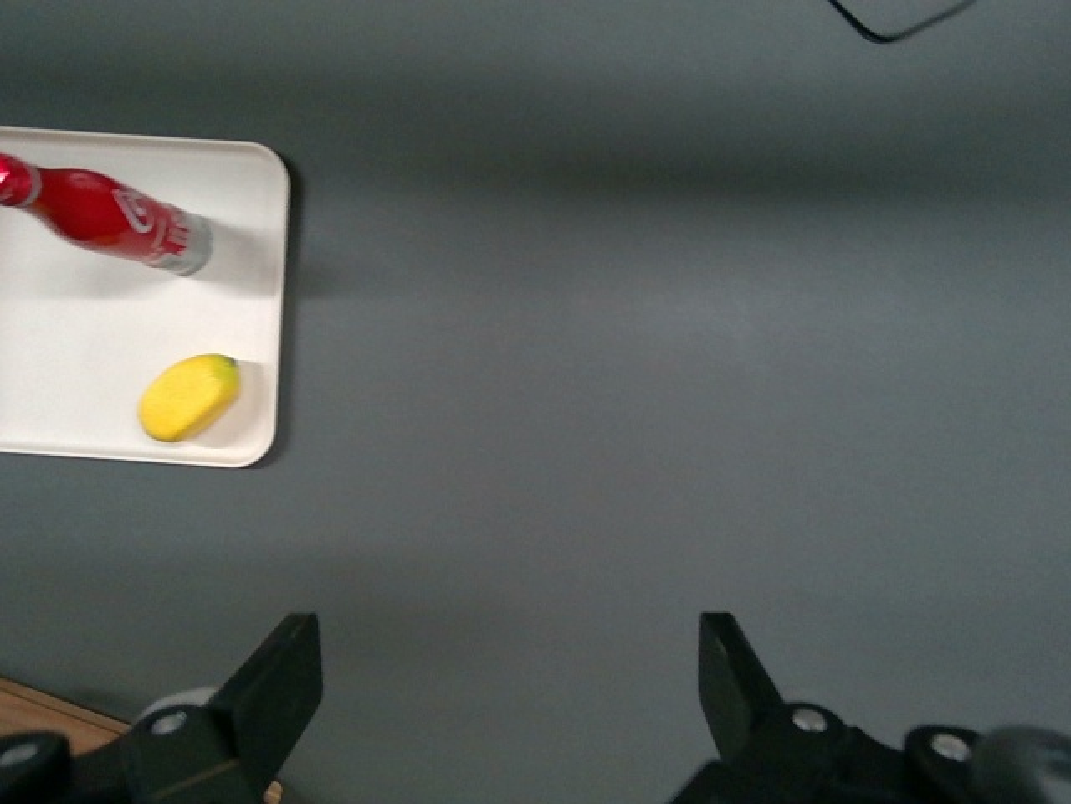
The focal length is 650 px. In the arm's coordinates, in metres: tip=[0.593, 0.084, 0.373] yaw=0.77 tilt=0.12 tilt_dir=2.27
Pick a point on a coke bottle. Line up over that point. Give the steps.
Coke bottle: at (97, 213)
Spot straight below the gripper: (531, 461)
Error right in the picture ≈ -0.267 m
Error up in the picture ≈ 0.176 m
Picture right, in the arm's axes = (cos(yaw), sin(yaw)) = (cos(0.77), sin(0.77)) = (0.718, 0.696)
Picture up, in the arm's axes = (-sin(yaw), cos(yaw)) = (-0.696, 0.718)
Move = error right × picture right + error up × picture up = -0.267 × (0.718, 0.696) + 0.176 × (-0.696, 0.718) = (-0.314, -0.059) m
Goal = tip + move = (0.593, 0.084) + (-0.314, -0.059) = (0.279, 0.025) m
Length of the move = √((-0.314)² + (-0.059)²) = 0.319 m
Lined up before the move (within 0.02 m)? 0.319 ≥ 0.02, so no
